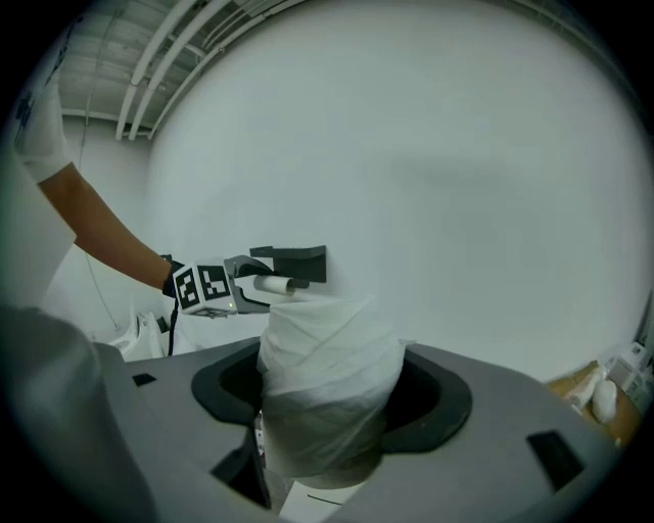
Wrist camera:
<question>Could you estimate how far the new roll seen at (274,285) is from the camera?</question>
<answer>328 mm</answer>
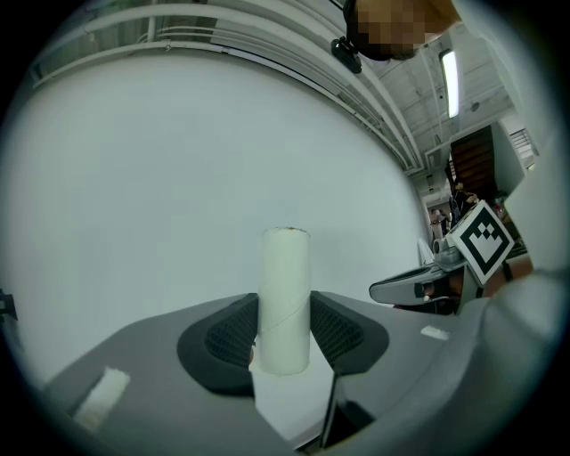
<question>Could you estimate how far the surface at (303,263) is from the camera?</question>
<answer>108 mm</answer>
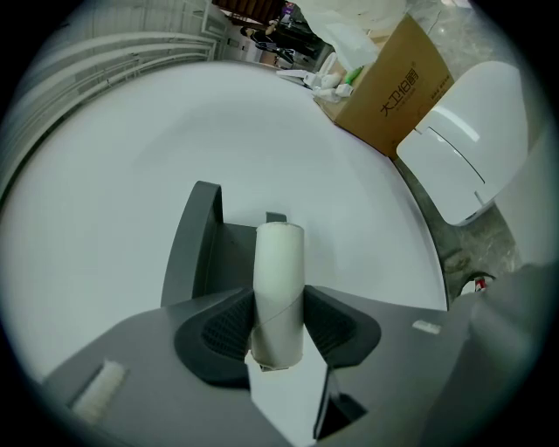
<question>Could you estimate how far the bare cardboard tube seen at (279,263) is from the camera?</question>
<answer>90 mm</answer>
